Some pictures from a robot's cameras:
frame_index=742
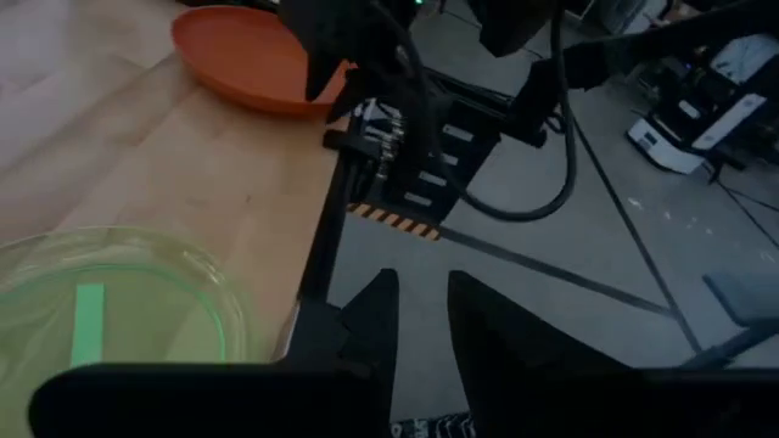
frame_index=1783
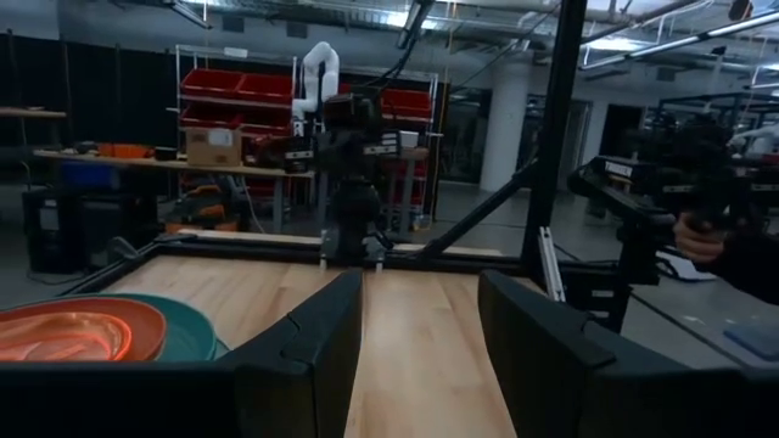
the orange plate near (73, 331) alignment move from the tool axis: 32.5 cm left / 17.6 cm down
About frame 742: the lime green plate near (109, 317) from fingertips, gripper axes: 16.6 cm left / 6.7 cm down / 8.7 cm forward
